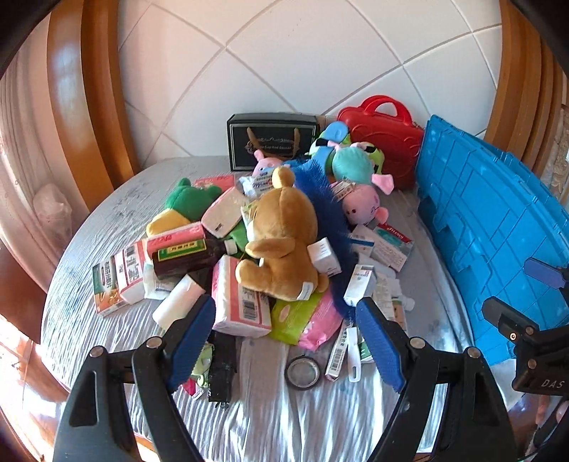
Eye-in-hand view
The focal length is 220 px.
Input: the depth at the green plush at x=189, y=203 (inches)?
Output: 17.0
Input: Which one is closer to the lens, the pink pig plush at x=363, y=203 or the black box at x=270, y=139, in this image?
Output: pink pig plush
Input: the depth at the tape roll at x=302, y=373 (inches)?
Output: 11.3
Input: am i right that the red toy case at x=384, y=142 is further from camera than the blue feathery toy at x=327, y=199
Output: yes
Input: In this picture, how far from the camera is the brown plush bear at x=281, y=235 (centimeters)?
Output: 29.4
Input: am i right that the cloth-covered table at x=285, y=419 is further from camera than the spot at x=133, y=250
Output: no
